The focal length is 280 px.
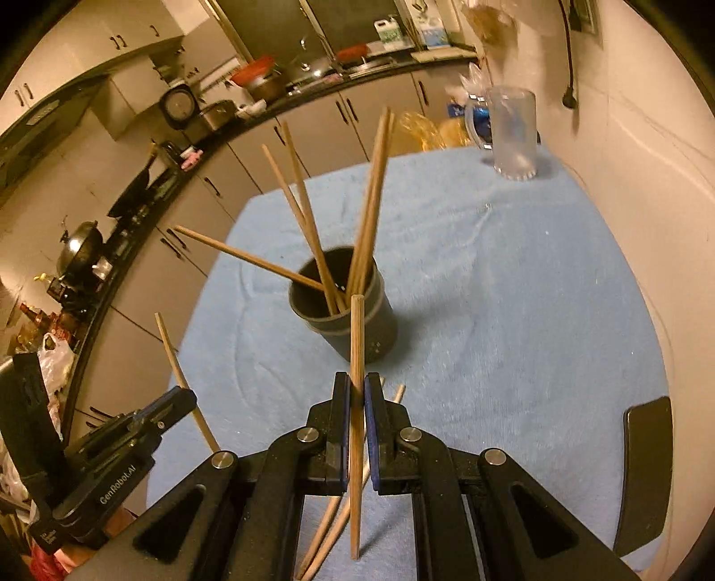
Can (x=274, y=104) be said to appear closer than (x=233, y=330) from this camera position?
No

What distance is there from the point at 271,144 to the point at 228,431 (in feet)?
4.938

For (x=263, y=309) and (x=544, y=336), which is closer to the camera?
(x=544, y=336)

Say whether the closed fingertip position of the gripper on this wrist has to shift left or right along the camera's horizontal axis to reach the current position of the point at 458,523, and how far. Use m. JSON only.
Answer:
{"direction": "right", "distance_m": 0.021}

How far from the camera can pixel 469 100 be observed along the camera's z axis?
312 mm

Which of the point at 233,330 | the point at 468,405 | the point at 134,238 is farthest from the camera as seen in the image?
the point at 134,238

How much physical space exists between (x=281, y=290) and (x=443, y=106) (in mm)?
1274

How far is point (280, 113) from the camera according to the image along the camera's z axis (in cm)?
113.5

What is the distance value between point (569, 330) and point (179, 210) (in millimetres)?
1355

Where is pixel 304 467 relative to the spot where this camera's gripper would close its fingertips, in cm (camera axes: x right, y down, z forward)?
(-1.4, 0.7, -6.4)

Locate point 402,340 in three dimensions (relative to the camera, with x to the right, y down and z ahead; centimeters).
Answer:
(5.4, 3.4, 28.9)

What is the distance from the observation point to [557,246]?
0.274 m

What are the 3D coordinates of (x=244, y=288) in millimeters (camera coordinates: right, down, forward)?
(-179, -33, 430)

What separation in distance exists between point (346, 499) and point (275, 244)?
409 millimetres

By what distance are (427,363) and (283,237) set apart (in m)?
0.337

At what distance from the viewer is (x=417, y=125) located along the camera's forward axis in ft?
1.930

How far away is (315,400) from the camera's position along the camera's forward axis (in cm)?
28.4

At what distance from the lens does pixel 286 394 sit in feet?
0.984

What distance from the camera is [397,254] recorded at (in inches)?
13.98

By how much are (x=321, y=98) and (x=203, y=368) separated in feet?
4.375

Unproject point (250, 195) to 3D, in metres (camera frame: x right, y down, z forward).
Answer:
(-0.627, -0.692, 1.505)

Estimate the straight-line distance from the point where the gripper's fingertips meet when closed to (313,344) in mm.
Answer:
201

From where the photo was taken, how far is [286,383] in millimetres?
307

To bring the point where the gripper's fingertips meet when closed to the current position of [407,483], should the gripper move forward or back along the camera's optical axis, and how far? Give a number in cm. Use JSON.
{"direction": "back", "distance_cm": 6.8}

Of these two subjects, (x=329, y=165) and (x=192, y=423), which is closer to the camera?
(x=192, y=423)

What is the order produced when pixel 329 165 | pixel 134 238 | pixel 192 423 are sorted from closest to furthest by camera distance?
pixel 192 423 < pixel 134 238 < pixel 329 165

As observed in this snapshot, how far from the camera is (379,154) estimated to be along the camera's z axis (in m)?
0.164
